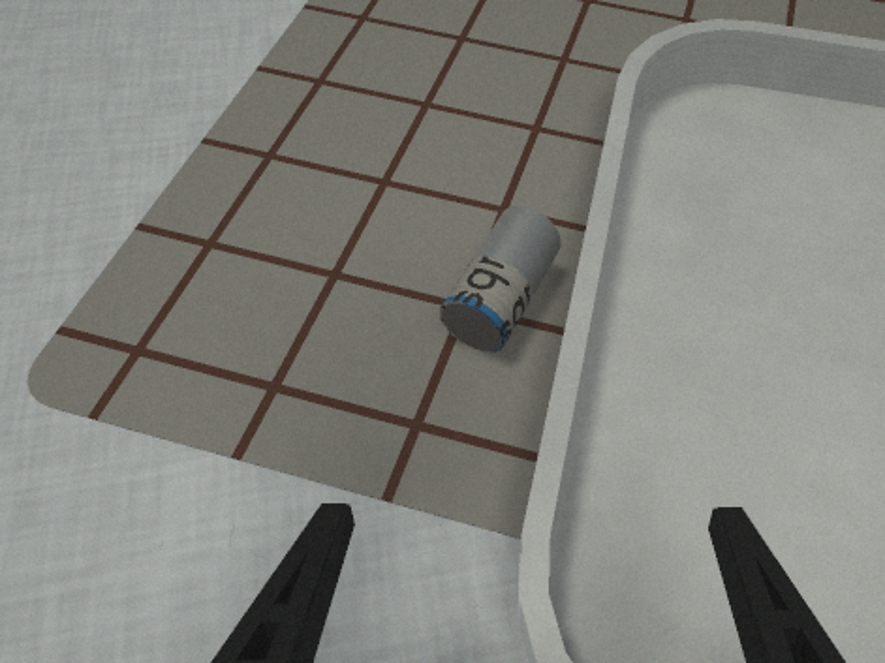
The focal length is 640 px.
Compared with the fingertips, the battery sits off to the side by 1.1 centimetres left.
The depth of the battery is 21.9 centimetres.
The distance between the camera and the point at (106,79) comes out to 29.9 centimetres.
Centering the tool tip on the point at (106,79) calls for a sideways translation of 20.1 centimetres left.
